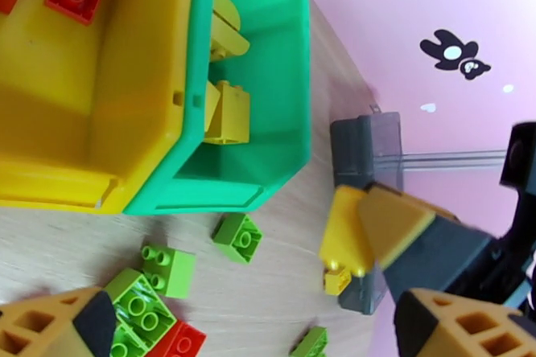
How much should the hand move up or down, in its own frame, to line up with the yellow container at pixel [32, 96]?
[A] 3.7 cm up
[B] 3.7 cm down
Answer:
[A]
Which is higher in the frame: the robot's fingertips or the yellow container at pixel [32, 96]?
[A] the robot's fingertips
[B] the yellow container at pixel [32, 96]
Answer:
[B]
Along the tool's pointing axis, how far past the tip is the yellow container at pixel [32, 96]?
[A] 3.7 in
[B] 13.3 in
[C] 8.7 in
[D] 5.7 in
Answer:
[A]
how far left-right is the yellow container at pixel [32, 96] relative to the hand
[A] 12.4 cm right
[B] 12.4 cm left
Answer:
[B]
